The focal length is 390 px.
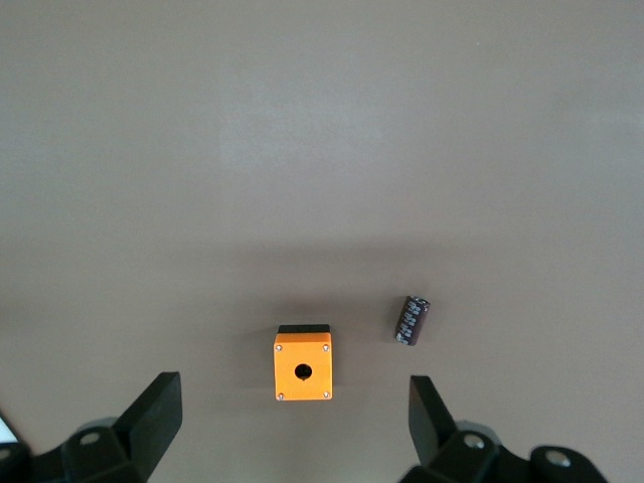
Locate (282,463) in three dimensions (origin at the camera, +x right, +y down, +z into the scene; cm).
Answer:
(-6.3, 32.9, 57.8)

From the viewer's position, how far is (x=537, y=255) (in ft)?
1.748

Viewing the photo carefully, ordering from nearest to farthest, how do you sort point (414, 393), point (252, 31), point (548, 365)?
point (414, 393) < point (252, 31) < point (548, 365)

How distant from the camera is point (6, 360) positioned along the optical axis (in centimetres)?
54.1

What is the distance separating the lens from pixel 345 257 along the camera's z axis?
527 millimetres

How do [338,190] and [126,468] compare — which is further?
[338,190]

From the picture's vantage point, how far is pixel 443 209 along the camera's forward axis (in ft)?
1.704

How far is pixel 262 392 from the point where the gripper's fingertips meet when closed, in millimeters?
431

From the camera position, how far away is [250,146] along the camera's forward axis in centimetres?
50.0

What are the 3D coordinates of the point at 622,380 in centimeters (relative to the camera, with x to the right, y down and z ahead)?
(43.8, 20.3, 56.7)

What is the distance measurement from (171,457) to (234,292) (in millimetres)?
275

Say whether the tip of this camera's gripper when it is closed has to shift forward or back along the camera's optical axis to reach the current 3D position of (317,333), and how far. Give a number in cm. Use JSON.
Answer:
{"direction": "forward", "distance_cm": 35.1}

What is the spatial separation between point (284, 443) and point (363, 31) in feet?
1.889

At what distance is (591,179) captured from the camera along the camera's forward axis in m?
0.517

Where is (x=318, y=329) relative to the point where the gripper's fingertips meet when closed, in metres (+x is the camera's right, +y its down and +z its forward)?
(0.003, 0.058, 0.367)

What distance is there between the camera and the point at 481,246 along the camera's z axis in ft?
1.735

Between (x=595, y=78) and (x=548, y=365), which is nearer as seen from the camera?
(x=595, y=78)

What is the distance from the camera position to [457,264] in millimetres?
532

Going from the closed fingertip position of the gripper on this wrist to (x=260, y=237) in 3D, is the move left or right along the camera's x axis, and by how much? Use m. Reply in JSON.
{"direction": "left", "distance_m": 0.075}

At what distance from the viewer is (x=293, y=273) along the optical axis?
0.529 metres

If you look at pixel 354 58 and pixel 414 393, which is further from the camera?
pixel 354 58

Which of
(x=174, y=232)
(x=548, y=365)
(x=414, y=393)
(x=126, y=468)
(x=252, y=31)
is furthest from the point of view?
(x=548, y=365)

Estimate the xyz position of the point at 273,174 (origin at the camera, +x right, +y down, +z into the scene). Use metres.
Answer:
(-0.067, -0.089, 0.507)

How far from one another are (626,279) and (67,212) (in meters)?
0.768

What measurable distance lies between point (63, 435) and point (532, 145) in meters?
0.773

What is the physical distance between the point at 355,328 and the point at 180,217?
0.921 ft

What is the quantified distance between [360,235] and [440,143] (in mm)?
158
